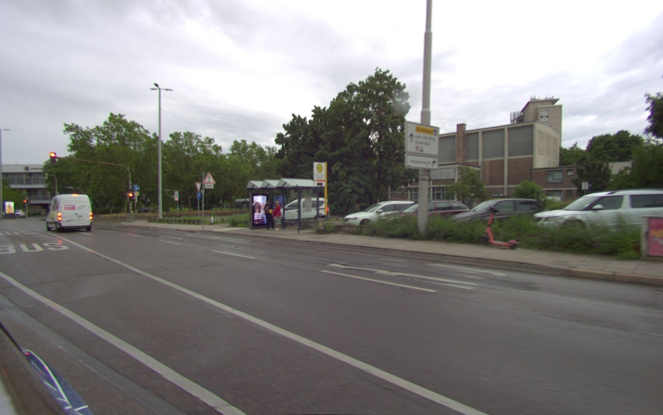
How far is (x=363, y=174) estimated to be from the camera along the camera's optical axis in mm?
43833

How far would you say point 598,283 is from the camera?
7025 mm

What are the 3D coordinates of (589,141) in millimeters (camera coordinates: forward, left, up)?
(75832, -57865, 13735)

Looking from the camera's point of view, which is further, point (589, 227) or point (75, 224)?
point (75, 224)

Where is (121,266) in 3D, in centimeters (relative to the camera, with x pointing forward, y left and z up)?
(967, 577, -165)

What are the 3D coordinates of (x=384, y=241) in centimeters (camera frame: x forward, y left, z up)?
(1343, -227, -131)

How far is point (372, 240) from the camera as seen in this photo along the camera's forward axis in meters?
13.5

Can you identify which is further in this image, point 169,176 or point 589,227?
point 169,176

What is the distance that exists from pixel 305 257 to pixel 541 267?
20.7 feet

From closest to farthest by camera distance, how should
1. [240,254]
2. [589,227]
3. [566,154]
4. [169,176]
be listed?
[589,227] → [240,254] → [169,176] → [566,154]

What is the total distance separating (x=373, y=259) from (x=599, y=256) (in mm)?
5851

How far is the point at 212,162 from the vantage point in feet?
212

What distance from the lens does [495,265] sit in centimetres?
861

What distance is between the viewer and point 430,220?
13.5 metres

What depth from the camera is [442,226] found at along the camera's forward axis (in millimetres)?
12991

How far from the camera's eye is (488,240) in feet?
35.7

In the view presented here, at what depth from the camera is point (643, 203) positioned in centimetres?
1059

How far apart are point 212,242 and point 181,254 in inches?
144

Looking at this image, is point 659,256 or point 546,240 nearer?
point 659,256

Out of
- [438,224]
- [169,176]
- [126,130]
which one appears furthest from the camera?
[169,176]

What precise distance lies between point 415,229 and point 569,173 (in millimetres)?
56812

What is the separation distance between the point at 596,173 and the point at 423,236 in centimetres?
4385

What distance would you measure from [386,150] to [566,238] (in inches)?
1377
